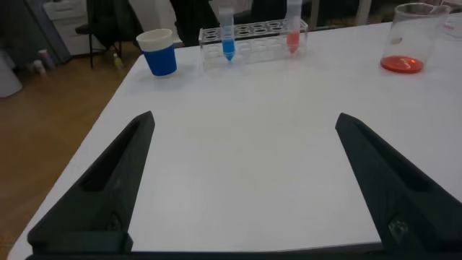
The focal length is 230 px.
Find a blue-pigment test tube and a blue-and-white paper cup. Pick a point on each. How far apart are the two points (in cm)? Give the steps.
Blue-pigment test tube: at (227, 11), depth: about 48.3 cm
Blue-and-white paper cup: at (154, 40), depth: about 47.7 cm
Difference in the image plane: about 16.0 cm
Depth difference = 48.3 - 47.7 = 0.6 cm
Distance = sqrt(difference in the image plane^2 + depth difference^2) = sqrt(16.0^2 + 0.6^2) = 16.0 cm
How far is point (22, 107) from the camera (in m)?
2.058
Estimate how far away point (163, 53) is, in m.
0.501
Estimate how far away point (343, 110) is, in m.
0.377
